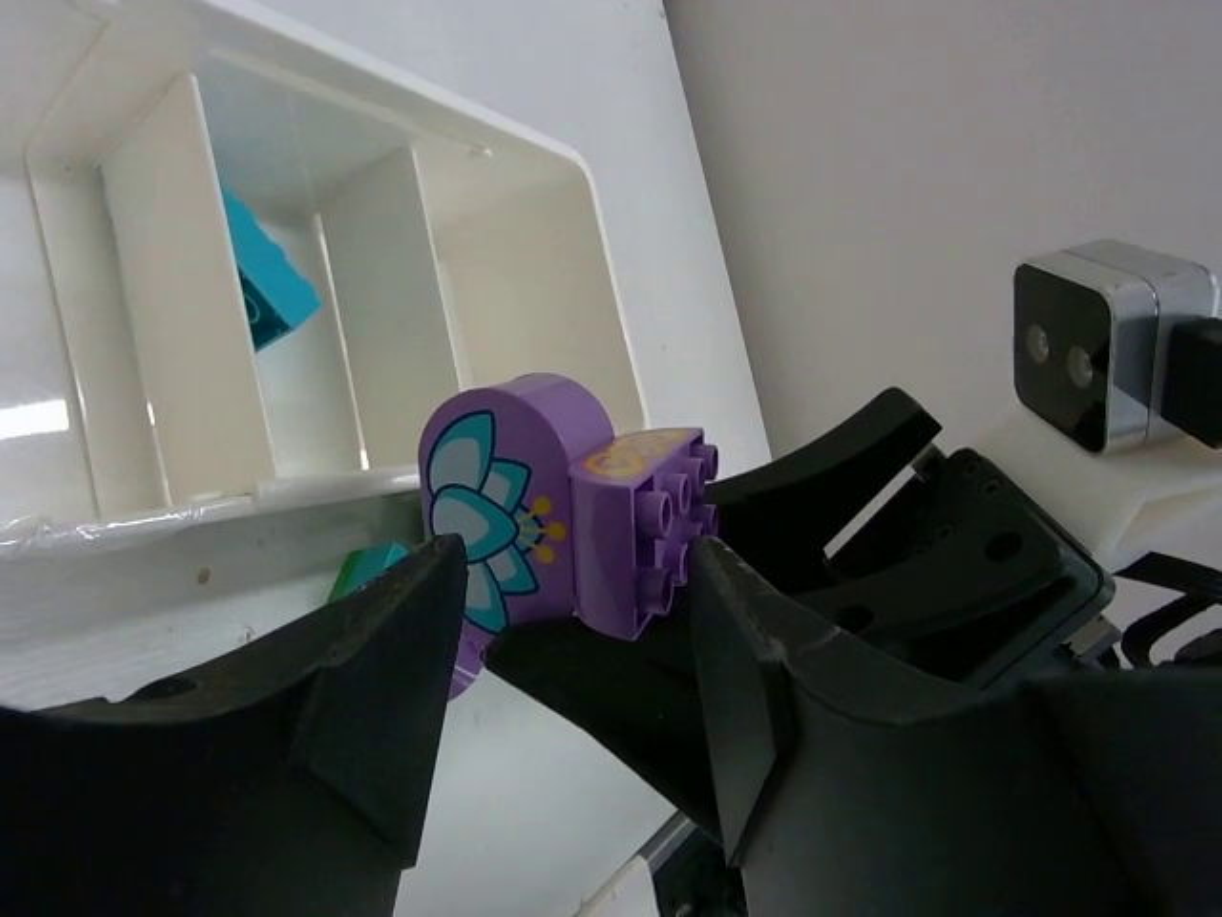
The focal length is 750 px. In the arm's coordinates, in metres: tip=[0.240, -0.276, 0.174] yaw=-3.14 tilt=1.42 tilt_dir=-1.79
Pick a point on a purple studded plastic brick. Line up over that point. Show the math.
Purple studded plastic brick: pixel (638, 488)
Spot straight below the gripper: (586, 550)
Error right in the picture ~ 0.003 m
Error up in the picture ~ 0.012 m
Picture right, in the arm's axes = (cos(yaw), sin(yaw)) = (cos(-3.14), sin(-3.14)) = (-1.000, -0.002)
Picture up, in the arm's axes = (-sin(yaw), cos(yaw)) = (0.002, -1.000)
Move = error right * picture right + error up * picture up = 0.003 * (-1.000, -0.002) + 0.012 * (0.002, -1.000) = (-0.003, -0.012) m
New position = tip + move = (0.240, -0.276) + (-0.003, -0.012) = (0.237, -0.288) m
Length of the move = sqrt((-0.003)**2 + (-0.012)**2) = 0.012 m
Already lined up (within 0.02 m)? 0.012 < 0.02, so yes
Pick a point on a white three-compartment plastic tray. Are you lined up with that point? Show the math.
White three-compartment plastic tray: pixel (396, 151)
Spot straight below the gripper: (586, 550)
Error right in the picture ~ 0.012 m (measured parallel to the ground, though from here the point appears left of the landing spot)
Error up in the picture ~ 0.186 m
Picture right, in the arm's axes = (cos(yaw), sin(yaw)) = (cos(-3.14), sin(-3.14)) = (-1.000, -0.002)
Picture up, in the arm's axes = (-sin(yaw), cos(yaw)) = (0.002, -1.000)
Move = error right * picture right + error up * picture up = 0.012 * (-1.000, -0.002) + 0.186 * (0.002, -1.000) = (-0.012, -0.186) m
New position = tip + move = (0.240, -0.276) + (-0.012, -0.186) = (0.228, -0.462) m
Length of the move = sqrt((-0.012)**2 + (-0.186)**2) = 0.186 m
Lined up (within 0.02 m)? 0.186 >= 0.02, so no
